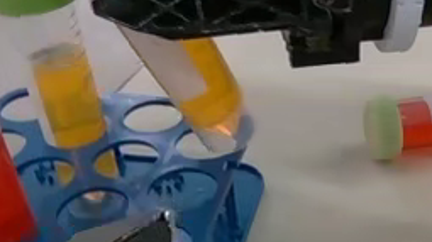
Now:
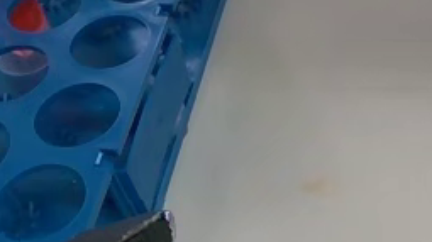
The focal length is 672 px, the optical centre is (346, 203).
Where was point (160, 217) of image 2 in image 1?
on the gripper
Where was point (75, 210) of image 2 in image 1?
out of view
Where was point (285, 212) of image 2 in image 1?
out of view
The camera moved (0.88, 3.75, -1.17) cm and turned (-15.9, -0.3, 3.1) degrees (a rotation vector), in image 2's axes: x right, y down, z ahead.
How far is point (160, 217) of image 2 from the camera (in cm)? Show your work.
Match in image 1: it moves with the camera, so can't triangulate
Estimated depth ≈ 10.1 cm
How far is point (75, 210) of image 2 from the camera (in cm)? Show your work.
Match in image 1: out of view, so can't triangulate
Estimated depth ≈ 20.6 cm
